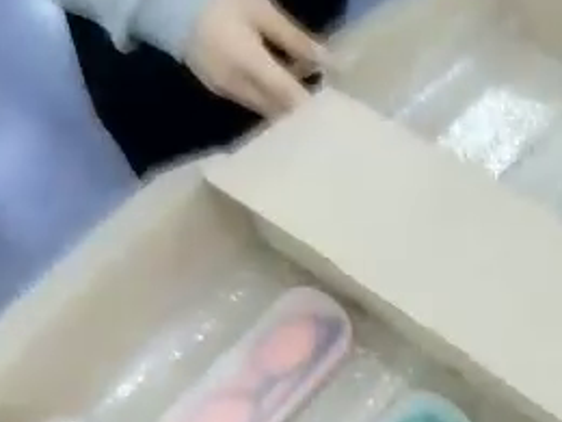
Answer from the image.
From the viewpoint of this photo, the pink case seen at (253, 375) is 56.8 centimetres away.
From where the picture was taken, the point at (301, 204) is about 58.9 centimetres away.
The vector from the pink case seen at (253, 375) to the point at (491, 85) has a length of 34.3 centimetres.
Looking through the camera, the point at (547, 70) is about 70.4 centimetres away.
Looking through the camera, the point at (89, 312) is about 56.3 centimetres away.
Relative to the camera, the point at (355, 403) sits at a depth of 54.2 centimetres.
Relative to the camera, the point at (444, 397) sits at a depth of 53.3 centimetres.
